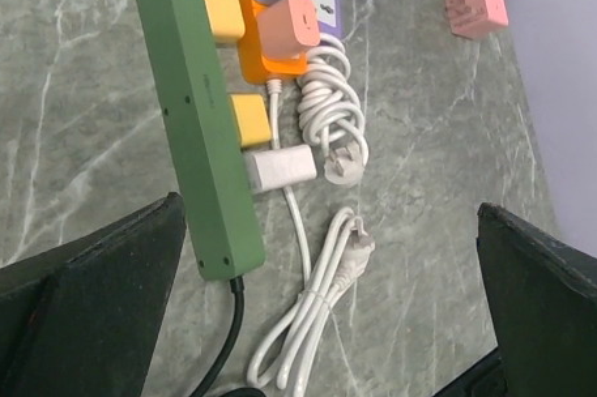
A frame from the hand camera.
> Hey, the place where the green strip located at (196, 109) is: how would the white plug located at (280, 169) have to move to get there, in the camera's left/right, up/down and forward/back?
0.053 m left, 0.042 m up, 0.028 m back
> Which way in the frame, right or left, does the pink plug located at (289, 29) need to be nudged to align with the gripper?
right
> Toward the pink plug located at (289, 29) in the image: is the green strip moved up or down?
up
